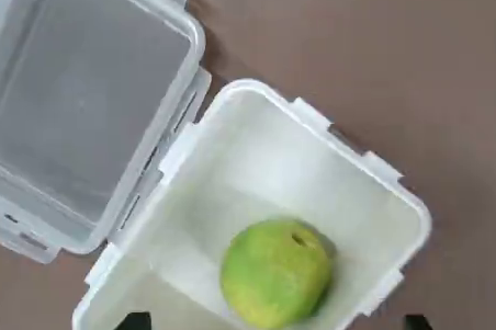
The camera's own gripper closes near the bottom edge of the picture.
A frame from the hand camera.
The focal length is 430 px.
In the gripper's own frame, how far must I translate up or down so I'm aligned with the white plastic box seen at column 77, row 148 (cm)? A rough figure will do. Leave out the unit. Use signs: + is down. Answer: -5
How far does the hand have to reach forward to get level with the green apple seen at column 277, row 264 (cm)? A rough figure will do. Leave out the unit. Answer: 13
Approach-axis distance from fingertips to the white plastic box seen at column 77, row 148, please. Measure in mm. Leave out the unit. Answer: 211
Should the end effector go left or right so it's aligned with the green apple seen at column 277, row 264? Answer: left
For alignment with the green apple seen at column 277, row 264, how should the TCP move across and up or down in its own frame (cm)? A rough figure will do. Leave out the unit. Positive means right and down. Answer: -1, 2
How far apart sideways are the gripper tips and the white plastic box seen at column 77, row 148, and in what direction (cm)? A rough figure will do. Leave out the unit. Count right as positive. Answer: -19
